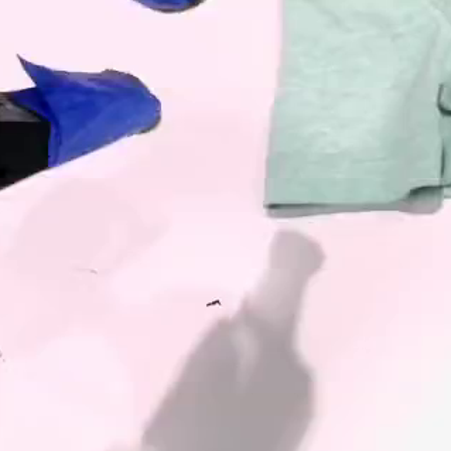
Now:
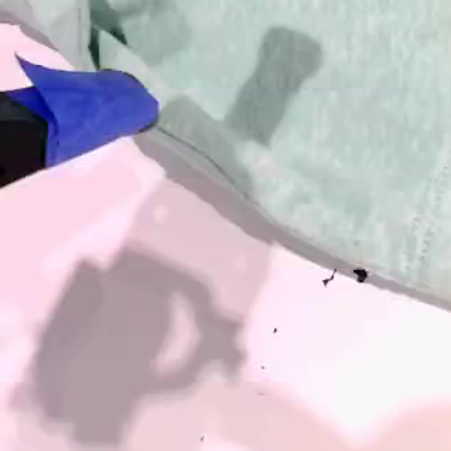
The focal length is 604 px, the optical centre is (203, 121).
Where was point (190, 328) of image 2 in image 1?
out of view
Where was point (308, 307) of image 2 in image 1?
out of view
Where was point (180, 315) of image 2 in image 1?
out of view
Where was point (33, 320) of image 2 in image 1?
out of view
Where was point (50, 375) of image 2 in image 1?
out of view
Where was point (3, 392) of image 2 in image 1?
out of view
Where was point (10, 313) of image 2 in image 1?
out of view
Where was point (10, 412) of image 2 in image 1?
out of view
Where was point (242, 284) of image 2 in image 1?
out of view
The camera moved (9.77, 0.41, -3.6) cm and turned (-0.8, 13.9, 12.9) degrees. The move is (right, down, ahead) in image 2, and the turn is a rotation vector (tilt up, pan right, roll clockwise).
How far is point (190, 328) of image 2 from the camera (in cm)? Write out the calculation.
Same point in image 1: out of view, so can't triangulate
Depth ≈ 13.6 cm
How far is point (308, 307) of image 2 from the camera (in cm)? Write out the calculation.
Same point in image 1: out of view, so can't triangulate
Depth ≈ 12.6 cm
